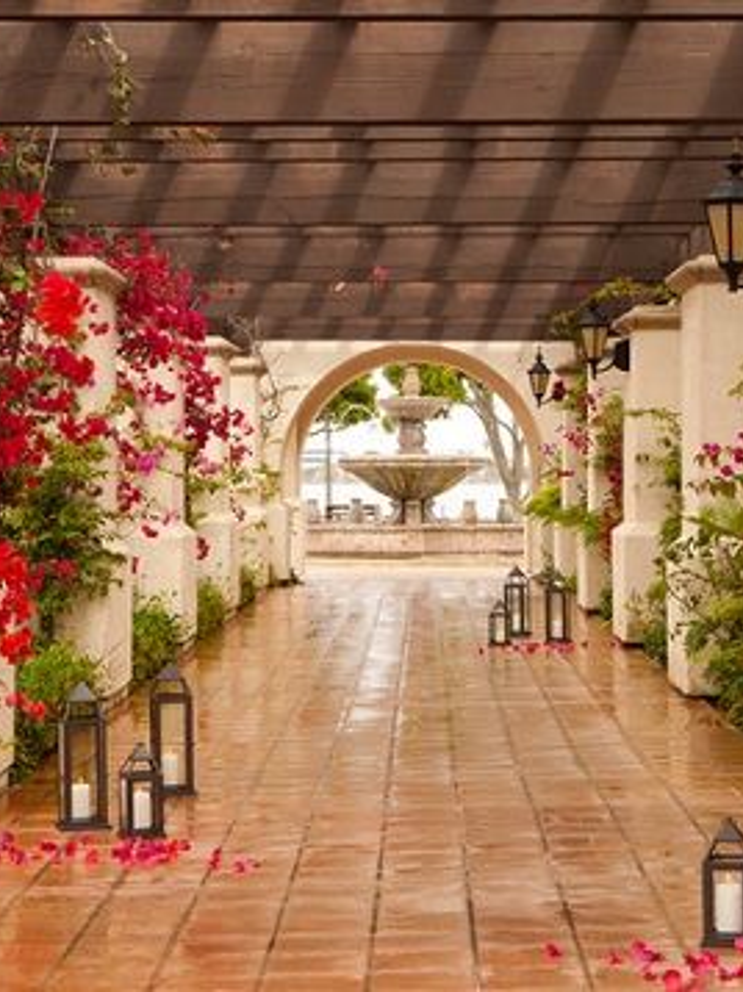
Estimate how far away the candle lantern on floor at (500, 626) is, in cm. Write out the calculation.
Endpoints: (498, 599), (499, 647)
Real size ~ 36.6 cm
Size in the image = sqrt((499 - 498)**2 + (647 - 599)**2) = 48 px
Focal length ~ 2080 px
Depth = focal length * real size / size in the image = 2080 * 36.6 / 48 = 1586.0 cm
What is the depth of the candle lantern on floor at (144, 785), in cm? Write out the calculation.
Endpoints: (141, 742), (141, 838)
Real size ~ 35.8 cm
Size in the image = 838 - 742 = 96 px
Depth = focal length * real size / size in the image = 2080 * 35.8 / 96 = 775.7 cm
